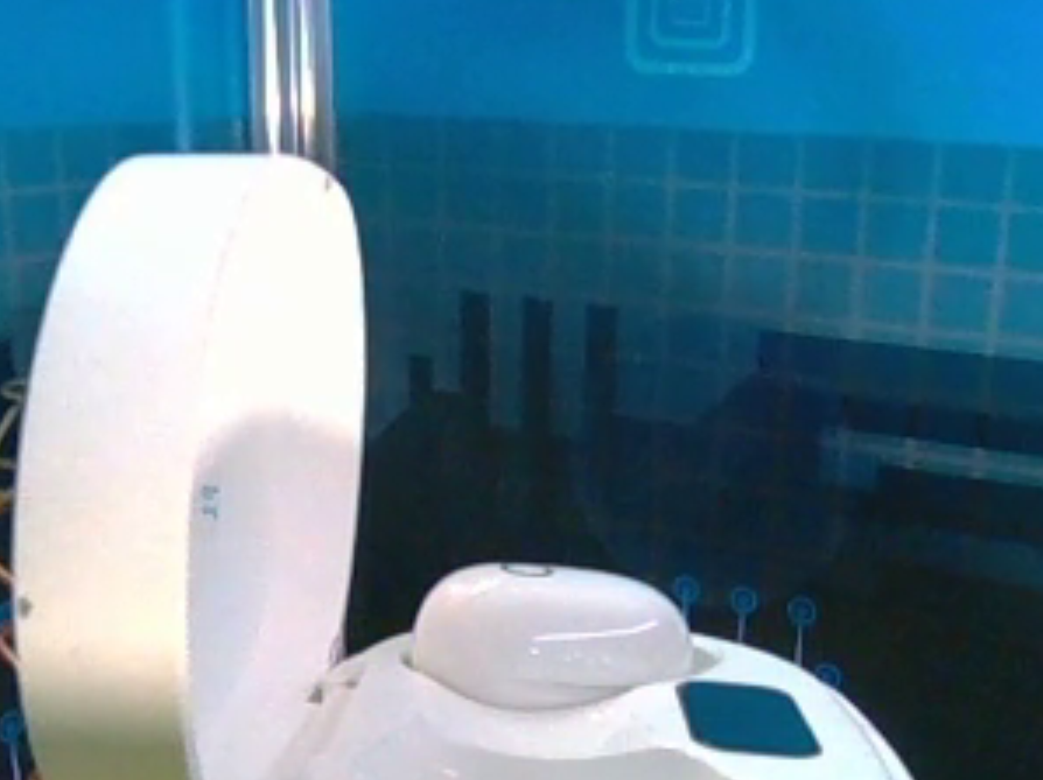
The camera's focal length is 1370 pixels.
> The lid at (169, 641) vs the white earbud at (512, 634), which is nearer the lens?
the lid
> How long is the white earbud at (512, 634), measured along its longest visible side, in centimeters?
1.9cm
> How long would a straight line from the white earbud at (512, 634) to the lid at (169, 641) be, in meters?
0.035m
